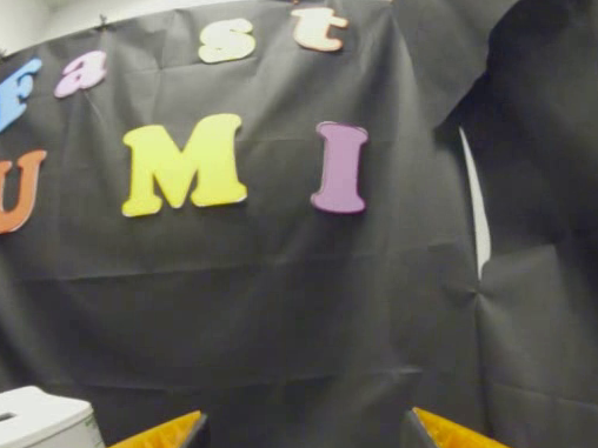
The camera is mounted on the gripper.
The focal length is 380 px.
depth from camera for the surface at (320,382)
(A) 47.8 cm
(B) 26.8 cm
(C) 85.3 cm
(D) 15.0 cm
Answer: (C)
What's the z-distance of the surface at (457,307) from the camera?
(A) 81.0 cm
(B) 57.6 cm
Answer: (A)
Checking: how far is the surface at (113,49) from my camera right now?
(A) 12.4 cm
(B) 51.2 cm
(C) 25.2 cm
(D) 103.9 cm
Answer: (D)
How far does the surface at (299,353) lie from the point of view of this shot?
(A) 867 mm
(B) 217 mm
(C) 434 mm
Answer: (A)
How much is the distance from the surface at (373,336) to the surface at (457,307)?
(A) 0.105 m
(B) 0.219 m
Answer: (B)
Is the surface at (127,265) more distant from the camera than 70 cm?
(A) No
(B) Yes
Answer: (B)
